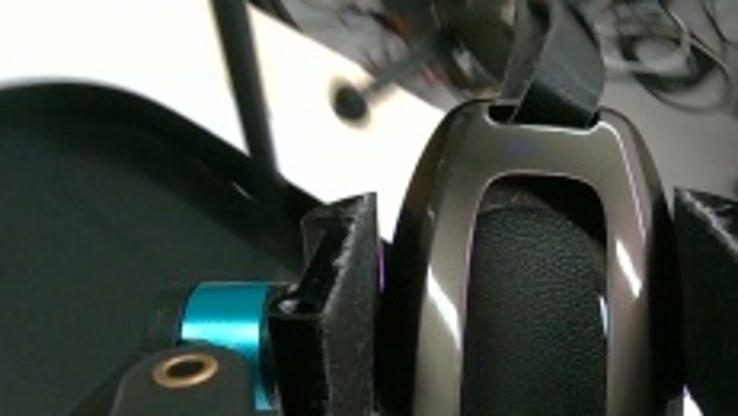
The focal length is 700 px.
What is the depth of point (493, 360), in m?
0.098
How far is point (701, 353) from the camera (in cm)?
9.9
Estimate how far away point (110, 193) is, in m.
0.315
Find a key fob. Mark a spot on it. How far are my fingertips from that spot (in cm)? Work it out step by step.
Where the fingertips would meet: pixel (523, 328), depth ≈ 11.2 cm
Key fob: pixel (528, 385), depth ≈ 9.7 cm
Ahead = object depth - fingertip depth = 9.7 - 11.2 = -1.5 cm
Right of the fingertips ≈ 0.0 cm
Down from the fingertips ≈ 0.7 cm
Straight-line distance = sqrt(ahead^2 + right^2 + down^2) = sqrt((-1.5)^2 + 0.0^2 + 0.7^2) = 1.7 cm
